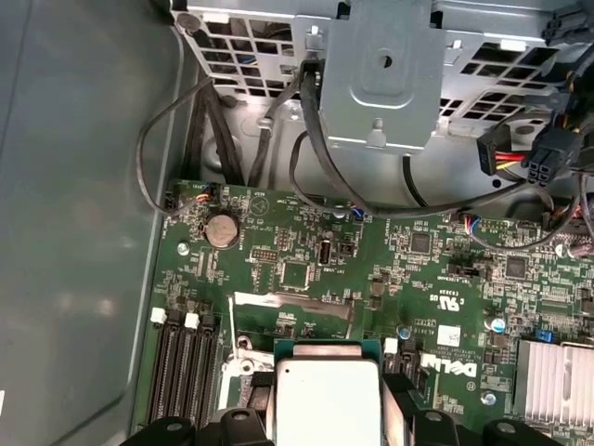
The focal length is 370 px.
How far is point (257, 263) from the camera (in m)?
0.229
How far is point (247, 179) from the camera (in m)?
0.251
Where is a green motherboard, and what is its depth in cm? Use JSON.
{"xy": [411, 281], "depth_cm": 22.3}
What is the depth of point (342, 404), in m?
0.123
